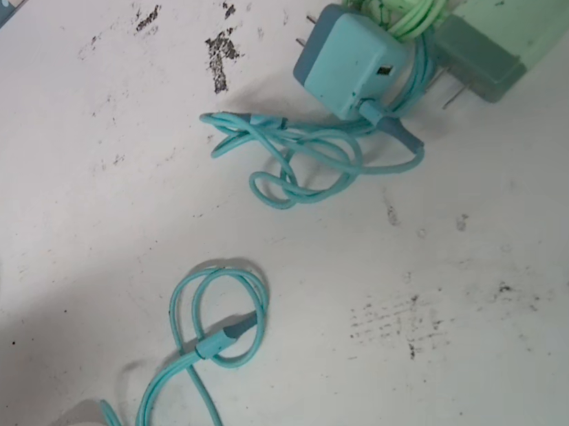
Using depth, how far is the green charger @ x=513, y=29 from point x=482, y=204 in cm?
The direct distance between the green charger @ x=513, y=29 and point x=482, y=204 works out to 7.2 cm.

Point x=492, y=281 from point x=506, y=156, distance in cm?
Measured in 3D, the distance from point x=492, y=281 to point x=506, y=156 is 5.7 cm.

Pick the nearer of point x=63, y=324 and point x=482, y=204.
In the depth comparison of point x=63, y=324 and point x=482, y=204, the closer one is point x=482, y=204.

Depth estimate for point x=506, y=156, please. Use cm.
The camera depth at point x=506, y=156 is 25.4 cm.

